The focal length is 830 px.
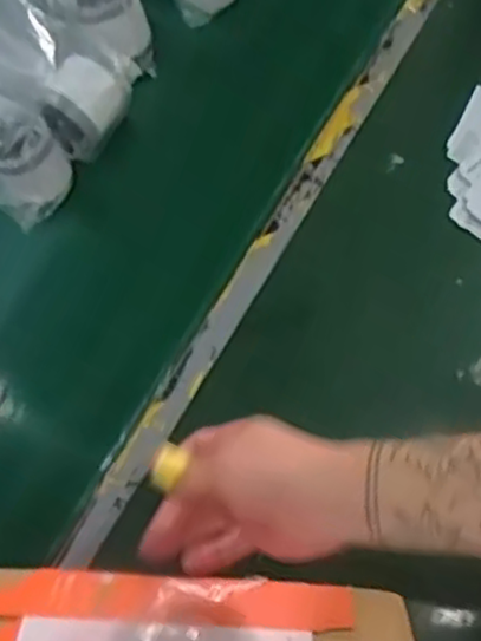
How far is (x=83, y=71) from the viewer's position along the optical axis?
0.751 metres

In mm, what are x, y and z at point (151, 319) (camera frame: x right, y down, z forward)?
(-82, 2, 827)

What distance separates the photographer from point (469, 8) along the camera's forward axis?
82.5 cm

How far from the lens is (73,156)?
76.1cm

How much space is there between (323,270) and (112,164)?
22.7cm

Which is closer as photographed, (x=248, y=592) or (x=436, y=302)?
(x=248, y=592)

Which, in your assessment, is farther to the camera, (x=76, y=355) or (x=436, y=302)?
(x=76, y=355)

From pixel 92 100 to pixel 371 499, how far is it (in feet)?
1.523

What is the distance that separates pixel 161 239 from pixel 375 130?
233mm

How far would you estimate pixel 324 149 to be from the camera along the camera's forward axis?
755mm

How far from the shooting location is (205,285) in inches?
34.24

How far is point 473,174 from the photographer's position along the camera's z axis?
0.727 meters

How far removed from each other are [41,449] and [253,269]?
26.7 cm

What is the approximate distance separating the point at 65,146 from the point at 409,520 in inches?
18.86

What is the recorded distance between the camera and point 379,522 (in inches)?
16.78

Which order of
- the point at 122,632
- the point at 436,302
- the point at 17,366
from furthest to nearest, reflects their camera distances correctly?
the point at 17,366
the point at 436,302
the point at 122,632

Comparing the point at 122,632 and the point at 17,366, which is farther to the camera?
the point at 17,366

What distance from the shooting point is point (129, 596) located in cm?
52.7

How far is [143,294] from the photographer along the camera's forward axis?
0.821m

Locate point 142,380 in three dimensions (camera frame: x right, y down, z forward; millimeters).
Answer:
(-93, 62, 832)

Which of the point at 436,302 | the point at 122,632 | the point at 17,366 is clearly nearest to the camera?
the point at 122,632

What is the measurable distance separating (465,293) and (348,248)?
0.107 meters

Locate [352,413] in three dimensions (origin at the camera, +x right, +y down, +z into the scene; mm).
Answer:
(92, 76, 664)
